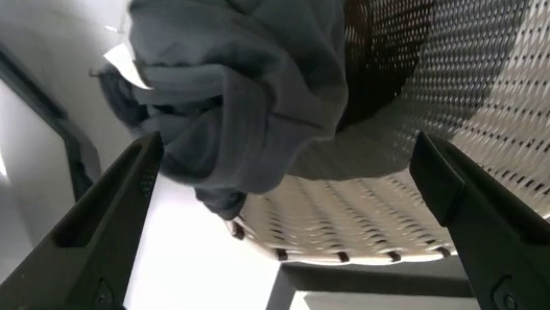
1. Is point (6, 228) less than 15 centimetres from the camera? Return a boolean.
false
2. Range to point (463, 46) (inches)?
18.6 inches
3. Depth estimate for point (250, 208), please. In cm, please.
26.4 centimetres
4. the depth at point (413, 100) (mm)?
515 millimetres
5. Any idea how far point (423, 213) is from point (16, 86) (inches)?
16.0 inches
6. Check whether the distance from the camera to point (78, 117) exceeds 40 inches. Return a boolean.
false
